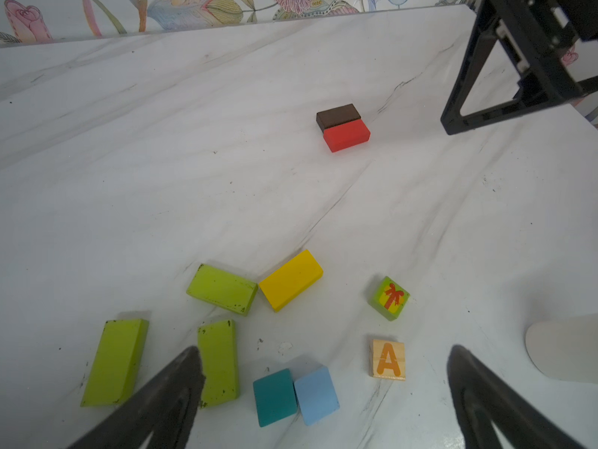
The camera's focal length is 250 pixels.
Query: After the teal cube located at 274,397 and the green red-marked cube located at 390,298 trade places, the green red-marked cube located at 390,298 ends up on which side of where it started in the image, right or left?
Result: Left
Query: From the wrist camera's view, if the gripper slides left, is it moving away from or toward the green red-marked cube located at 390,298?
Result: Away from
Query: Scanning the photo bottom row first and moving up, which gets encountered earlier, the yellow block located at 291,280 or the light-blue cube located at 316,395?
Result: The light-blue cube
